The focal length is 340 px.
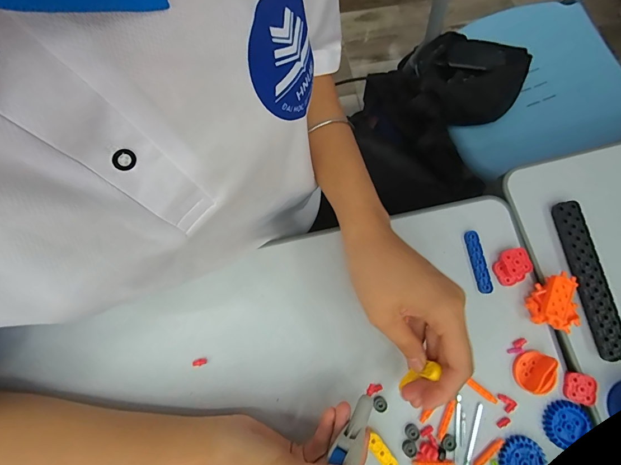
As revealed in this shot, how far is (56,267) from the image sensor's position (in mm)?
169

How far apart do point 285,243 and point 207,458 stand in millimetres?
184

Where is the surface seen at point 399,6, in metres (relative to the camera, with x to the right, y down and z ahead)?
(0.307, -0.778, 1.154)

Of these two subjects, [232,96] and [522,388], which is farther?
[522,388]

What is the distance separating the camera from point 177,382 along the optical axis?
0.313m

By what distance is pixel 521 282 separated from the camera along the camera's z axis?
33.1cm

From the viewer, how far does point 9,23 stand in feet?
0.373

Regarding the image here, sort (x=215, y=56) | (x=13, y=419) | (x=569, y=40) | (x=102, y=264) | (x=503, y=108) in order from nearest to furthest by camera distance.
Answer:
1. (x=215, y=56)
2. (x=102, y=264)
3. (x=13, y=419)
4. (x=503, y=108)
5. (x=569, y=40)

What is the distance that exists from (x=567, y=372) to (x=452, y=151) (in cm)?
47.6

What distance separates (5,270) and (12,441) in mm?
187

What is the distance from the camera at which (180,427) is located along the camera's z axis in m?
0.277

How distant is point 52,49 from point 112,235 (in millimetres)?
87

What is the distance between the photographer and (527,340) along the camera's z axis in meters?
0.323

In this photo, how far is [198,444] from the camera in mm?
259

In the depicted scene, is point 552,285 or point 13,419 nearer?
point 13,419

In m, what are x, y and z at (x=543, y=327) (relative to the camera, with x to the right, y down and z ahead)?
(0.222, 0.090, 0.324)

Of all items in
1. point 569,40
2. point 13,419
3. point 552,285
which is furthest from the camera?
point 569,40

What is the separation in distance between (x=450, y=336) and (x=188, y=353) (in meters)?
0.227

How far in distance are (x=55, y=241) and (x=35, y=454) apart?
203 mm

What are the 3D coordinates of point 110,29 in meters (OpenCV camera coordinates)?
(-0.078, -0.080, 0.133)

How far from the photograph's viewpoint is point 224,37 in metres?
0.161

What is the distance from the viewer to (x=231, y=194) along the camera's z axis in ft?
0.735

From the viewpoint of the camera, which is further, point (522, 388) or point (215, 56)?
point (522, 388)
